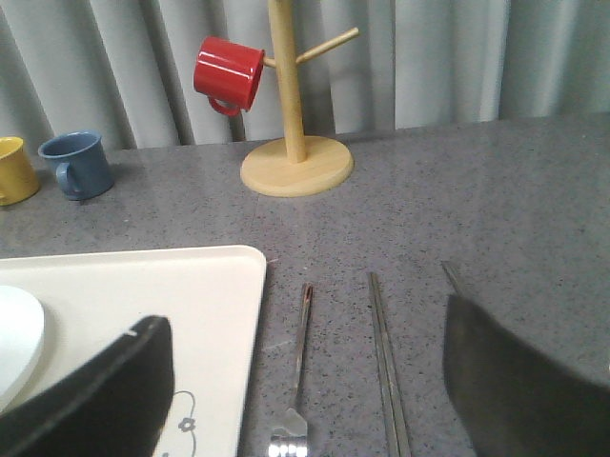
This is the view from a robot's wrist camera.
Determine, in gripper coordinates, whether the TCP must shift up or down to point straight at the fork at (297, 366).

To aim directly at the fork at (297, 366), the end effector must shift, in its own frame, down.

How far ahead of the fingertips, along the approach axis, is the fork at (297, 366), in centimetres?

About 20.0 cm along the axis.

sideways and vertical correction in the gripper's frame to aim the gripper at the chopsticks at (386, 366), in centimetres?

Shift 5.9 cm to the right and 15.8 cm down.

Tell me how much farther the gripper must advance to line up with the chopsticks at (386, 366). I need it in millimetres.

195 mm ahead.

